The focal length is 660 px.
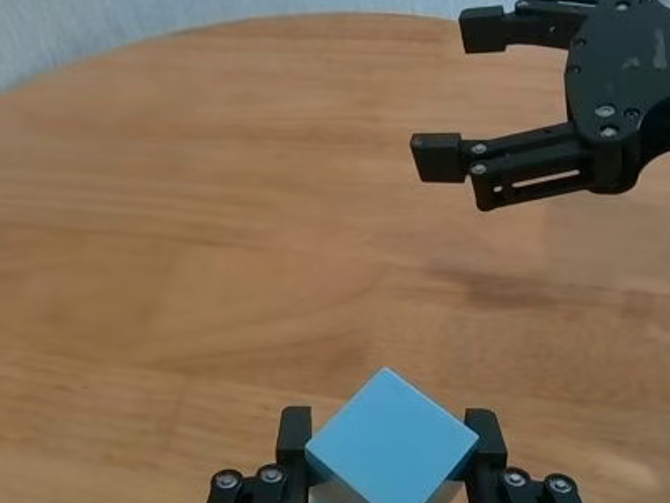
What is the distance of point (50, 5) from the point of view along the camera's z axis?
1.519ft

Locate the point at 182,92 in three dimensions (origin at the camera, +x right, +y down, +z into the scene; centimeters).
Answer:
(-10.0, -10.5, 43.5)

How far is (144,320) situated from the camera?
1.028ft

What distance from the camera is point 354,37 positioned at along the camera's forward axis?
45.6cm

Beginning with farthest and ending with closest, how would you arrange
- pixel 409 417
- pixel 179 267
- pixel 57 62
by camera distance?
1. pixel 57 62
2. pixel 179 267
3. pixel 409 417

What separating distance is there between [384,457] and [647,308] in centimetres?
18.5

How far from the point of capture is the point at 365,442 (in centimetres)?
15.7

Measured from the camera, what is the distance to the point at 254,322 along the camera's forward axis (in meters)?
0.306

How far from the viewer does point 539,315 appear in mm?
291

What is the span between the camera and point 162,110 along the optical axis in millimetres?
425

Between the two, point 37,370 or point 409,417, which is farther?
point 37,370

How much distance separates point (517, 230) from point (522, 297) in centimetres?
4.2

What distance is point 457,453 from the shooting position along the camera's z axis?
0.155 meters

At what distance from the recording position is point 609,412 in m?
0.257

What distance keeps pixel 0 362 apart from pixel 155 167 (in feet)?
0.460

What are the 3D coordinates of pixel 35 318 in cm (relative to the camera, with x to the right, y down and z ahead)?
(-14.7, 3.3, 32.1)

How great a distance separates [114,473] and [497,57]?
33.2 cm

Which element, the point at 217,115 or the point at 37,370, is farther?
the point at 217,115

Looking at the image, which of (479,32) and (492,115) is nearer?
(479,32)

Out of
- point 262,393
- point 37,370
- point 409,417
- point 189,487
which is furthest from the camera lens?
point 37,370

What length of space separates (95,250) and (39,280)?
0.032 meters

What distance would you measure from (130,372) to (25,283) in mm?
88

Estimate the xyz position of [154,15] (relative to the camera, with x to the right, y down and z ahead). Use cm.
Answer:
(-14.5, -18.9, 52.9)
